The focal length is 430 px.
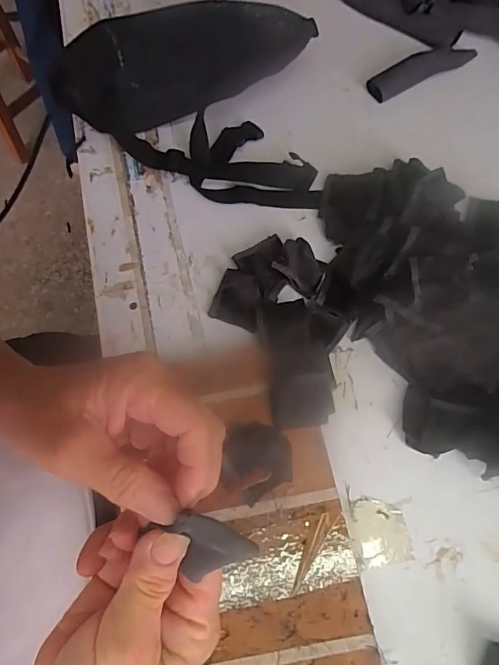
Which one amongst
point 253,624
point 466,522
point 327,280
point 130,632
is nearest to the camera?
point 130,632

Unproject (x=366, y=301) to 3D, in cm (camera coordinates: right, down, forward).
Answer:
(10.6, -2.8, 41.6)

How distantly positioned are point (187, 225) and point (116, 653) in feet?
1.25

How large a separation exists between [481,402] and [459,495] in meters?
0.08

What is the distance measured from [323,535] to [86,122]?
19.14 inches

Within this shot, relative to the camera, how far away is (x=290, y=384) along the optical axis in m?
0.40

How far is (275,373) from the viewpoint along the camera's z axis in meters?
0.41

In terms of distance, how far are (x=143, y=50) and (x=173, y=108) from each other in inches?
2.40

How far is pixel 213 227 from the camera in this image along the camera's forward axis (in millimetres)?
462

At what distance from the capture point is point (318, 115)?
1.721ft

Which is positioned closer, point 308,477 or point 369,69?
point 308,477

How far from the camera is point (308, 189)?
0.48 metres

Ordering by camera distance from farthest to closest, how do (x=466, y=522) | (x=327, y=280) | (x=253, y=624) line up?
(x=327, y=280), (x=466, y=522), (x=253, y=624)

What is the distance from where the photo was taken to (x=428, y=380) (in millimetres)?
411

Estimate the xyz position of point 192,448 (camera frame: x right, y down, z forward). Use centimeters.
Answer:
(-2.5, 5.1, 18.4)

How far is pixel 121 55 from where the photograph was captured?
451 mm

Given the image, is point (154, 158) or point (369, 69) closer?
point (154, 158)

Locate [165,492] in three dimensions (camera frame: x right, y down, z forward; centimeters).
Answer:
(-3.7, 6.9, 18.2)

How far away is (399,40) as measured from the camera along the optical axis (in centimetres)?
56.5

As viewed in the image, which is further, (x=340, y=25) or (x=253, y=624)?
(x=340, y=25)

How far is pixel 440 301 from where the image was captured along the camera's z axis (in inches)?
15.69

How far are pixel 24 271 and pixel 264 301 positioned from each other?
1099mm

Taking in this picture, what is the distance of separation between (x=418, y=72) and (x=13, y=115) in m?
1.32
